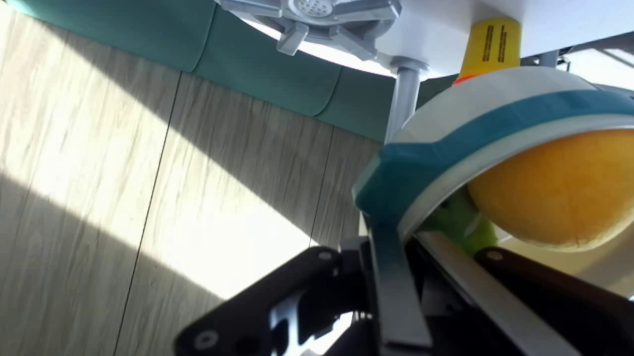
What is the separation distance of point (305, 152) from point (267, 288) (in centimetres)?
206.1

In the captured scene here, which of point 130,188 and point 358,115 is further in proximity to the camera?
point 358,115

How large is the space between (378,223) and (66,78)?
1.850 meters

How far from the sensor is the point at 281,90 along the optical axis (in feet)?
6.361

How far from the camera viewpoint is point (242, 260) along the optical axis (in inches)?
79.94

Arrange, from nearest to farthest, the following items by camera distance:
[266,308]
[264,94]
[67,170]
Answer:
[266,308] → [67,170] → [264,94]

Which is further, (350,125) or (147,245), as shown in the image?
(350,125)

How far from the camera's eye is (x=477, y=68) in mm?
266

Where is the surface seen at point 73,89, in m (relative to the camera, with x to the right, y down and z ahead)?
(-1.053, -0.393, 1.565)

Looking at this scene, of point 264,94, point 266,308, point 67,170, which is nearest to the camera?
point 266,308

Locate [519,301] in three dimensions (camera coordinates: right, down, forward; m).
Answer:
(0.050, 0.031, 0.091)

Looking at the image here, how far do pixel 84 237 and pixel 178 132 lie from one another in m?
0.630

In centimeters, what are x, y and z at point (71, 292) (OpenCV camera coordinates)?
(-110.6, 50.4, 163.0)

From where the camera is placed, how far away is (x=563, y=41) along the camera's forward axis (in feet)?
0.940

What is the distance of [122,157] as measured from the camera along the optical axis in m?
1.676

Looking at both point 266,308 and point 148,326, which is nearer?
point 266,308

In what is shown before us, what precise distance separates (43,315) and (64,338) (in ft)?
0.467

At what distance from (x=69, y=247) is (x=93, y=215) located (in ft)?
0.553

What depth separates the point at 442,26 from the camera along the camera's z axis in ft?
0.987

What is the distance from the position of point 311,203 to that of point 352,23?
1.884 meters

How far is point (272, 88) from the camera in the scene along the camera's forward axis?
75.54 inches

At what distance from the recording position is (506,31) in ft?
0.881

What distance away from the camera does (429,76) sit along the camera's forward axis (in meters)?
0.391
